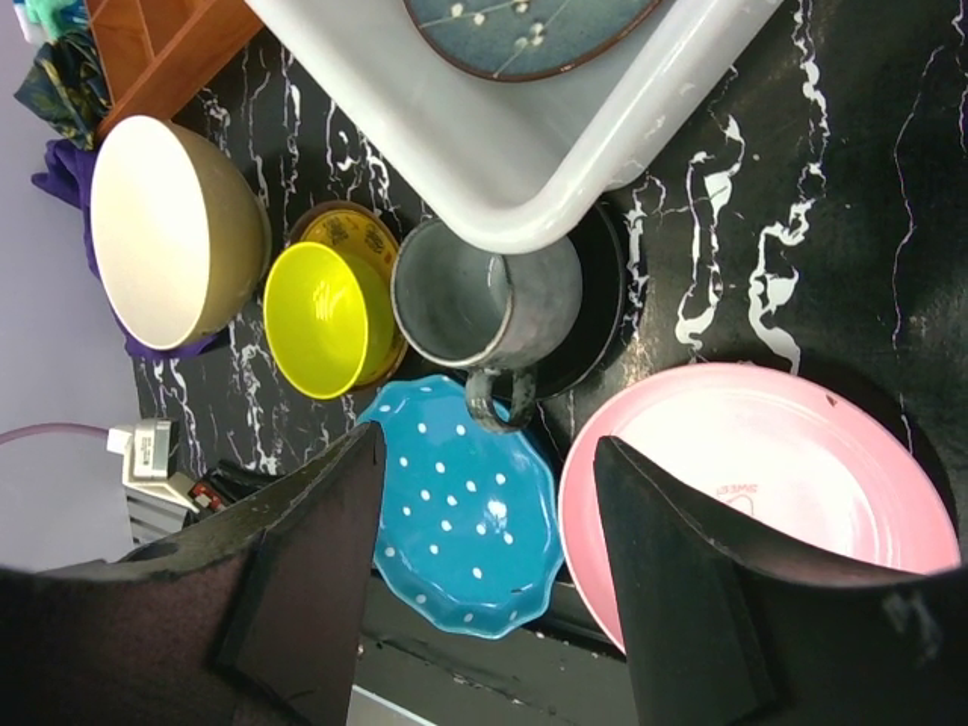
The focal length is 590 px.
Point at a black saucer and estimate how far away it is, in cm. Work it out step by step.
Position in the image: (596, 242)
Edge pixels: (568, 389), (608, 220)
Apparent size = sqrt((608 - 568)^2 + (389 - 220)^2) = 174 px
True size: about 10.0 cm
Depth = focal length * true size / apparent size = 590 * 10.0 / 174 = 33.9 cm
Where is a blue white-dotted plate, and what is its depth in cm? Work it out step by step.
Position in the image: (469, 545)
Edge pixels: (450, 380), (477, 635)
Apparent size = sqrt((477 - 450)^2 + (635 - 380)^2) = 256 px
True size: about 18.8 cm
Depth = focal length * true size / apparent size = 590 * 18.8 / 256 = 43.3 cm
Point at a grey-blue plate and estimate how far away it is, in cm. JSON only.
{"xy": [495, 38], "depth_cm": 35.0}
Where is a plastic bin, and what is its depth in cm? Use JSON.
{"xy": [508, 159], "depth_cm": 30.0}
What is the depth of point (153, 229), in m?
0.522
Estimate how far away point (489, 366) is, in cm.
31.1
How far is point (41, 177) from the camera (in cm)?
66.3
